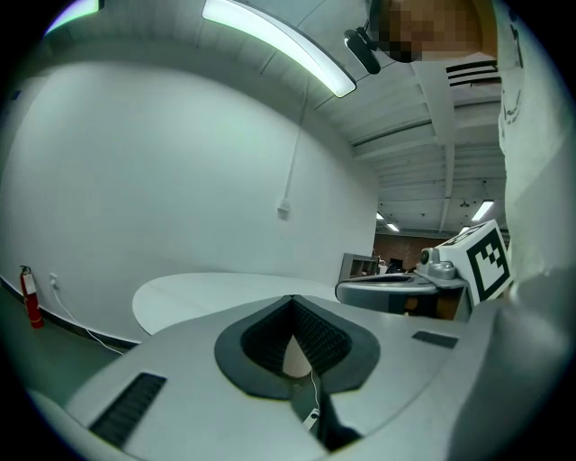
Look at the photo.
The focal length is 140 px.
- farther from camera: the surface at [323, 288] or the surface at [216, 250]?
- the surface at [323, 288]
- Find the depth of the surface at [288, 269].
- approx. 117 centimeters
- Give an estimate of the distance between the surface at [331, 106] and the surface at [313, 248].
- approx. 159 centimeters
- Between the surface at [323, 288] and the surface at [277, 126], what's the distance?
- approx. 140 centimeters
